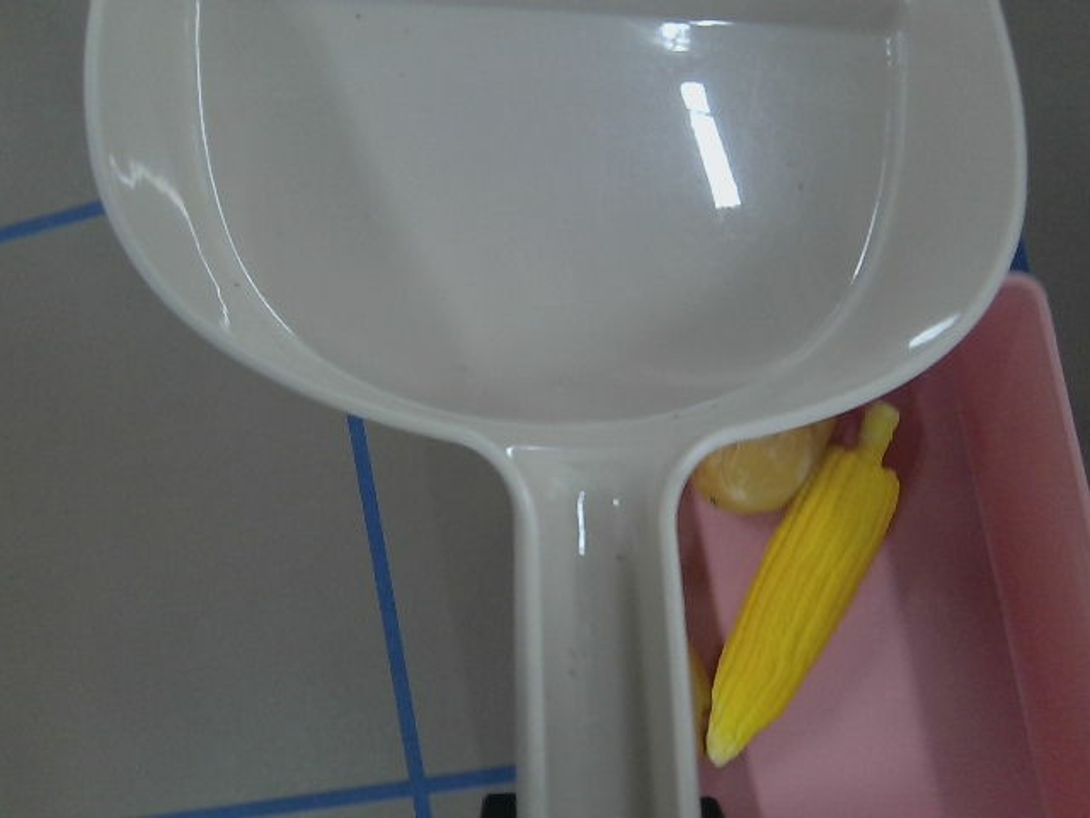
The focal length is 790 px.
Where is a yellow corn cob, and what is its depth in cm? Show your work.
Pixel: (835, 527)
Endpoints: (711, 758), (895, 411)
Span in the image = sqrt((895 - 711)**2 + (758 - 411)**2) = 393 px
Physical span ~ 21.5 cm
Depth = focal length * physical span / span in the image = 790 * 21.5 / 393 = 43.2 cm
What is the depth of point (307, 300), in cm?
19.3
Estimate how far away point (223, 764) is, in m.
0.51
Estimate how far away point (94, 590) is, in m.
0.53
